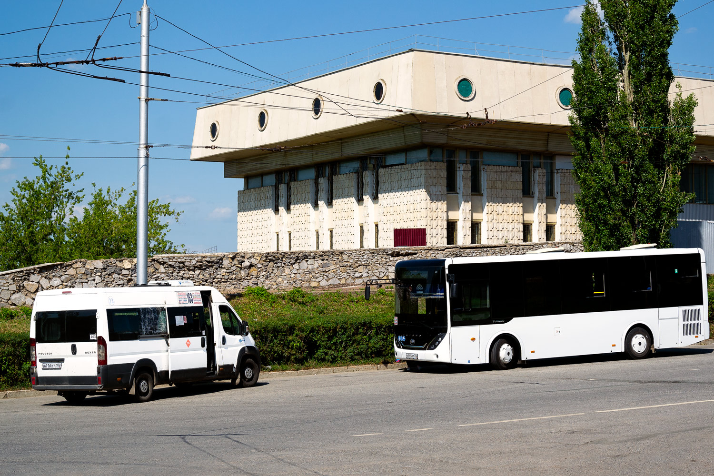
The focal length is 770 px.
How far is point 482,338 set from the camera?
19156 millimetres

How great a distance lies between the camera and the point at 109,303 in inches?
569

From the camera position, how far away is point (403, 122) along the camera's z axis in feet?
133

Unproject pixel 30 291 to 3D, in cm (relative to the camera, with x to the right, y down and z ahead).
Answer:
(-1110, 180, 2603)

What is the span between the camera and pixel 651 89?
3153cm

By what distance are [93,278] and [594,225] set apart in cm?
1988

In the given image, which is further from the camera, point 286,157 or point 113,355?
point 286,157

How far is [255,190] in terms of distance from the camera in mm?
55719

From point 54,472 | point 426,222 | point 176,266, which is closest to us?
point 54,472

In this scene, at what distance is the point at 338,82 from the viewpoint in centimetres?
4334

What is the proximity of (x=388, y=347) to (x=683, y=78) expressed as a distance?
3465 cm

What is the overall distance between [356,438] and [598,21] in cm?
2703

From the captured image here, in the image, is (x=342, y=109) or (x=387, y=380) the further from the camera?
(x=342, y=109)

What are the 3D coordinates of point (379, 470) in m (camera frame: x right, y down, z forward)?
(0.24, 2.43, 8.01)

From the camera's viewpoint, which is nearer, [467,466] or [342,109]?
[467,466]

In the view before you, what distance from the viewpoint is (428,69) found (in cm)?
3925

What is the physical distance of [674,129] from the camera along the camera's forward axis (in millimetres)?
31641

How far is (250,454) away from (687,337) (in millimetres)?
16537

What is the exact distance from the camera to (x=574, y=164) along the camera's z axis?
32.8 m

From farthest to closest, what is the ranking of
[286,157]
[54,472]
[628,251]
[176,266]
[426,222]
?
[286,157], [426,222], [176,266], [628,251], [54,472]

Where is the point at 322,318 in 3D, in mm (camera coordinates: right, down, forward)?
(-950, 2190, 20812)

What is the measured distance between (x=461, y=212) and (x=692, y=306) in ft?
69.1

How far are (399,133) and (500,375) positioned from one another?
25402 millimetres
